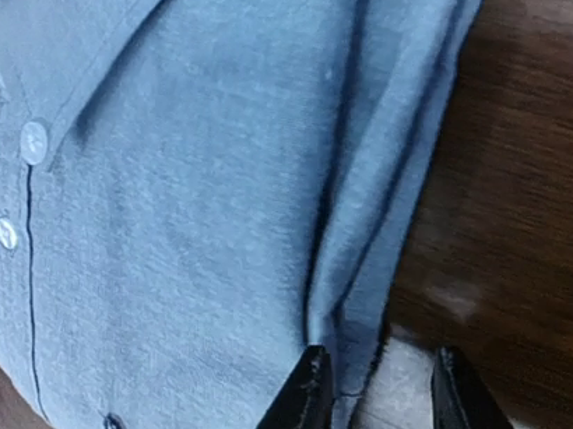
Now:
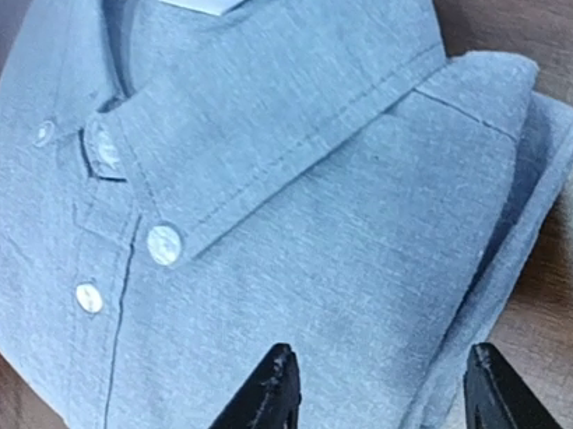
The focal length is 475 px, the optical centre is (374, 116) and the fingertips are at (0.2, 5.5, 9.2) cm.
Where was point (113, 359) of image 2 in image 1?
[31, 297]
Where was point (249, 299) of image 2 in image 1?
[124, 190]
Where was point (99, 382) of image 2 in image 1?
[24, 327]
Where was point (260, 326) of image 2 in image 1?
[138, 220]
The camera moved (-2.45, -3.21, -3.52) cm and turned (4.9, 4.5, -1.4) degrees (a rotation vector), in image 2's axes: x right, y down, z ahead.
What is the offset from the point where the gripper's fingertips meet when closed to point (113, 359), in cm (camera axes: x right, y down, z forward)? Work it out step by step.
Match in image 1: (31, 297)
Lens distortion: too large to triangulate
Depth ≈ 14.1 cm
Right of the camera ≈ -9.6 cm
Down from the camera ≈ 9.0 cm
Offset = (right, down, depth) − fingertips = (-9.6, 9.0, 14.1) − (0.2, 5.5, 9.2) = (-9.8, 3.5, 4.9) cm
Between the fingers? no
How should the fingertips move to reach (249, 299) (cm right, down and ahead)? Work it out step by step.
Match in image 1: (124, 190)
Lens distortion: large, but it mostly cancels out here
With the camera's turn undone = (124, 190) rotated by (-4.9, -4.5, 1.4) degrees = (67, 230)
Disparity in x = 67 − 249 = -182 px
Pixels from centre = 67 − 374 = -307 px
Depth = (focal length × move right − pixels from centre × move ahead) ÷ disparity = (475 × (-2.45) − (-307) × (-3.52)) ÷ (-182) = (-1163.75 − 1080.64) ÷ (-182) = -2244.39 ÷ (-182) = 12.3 cm
Right of the camera ≈ -3.5 cm
Down from the camera ≈ 5.1 cm
Offset = (right, down, depth) − fingertips = (-3.5, 5.1, 12.3) − (0.2, 5.5, 9.2) = (-3.7, -0.4, 3.1) cm
Between the fingers? no
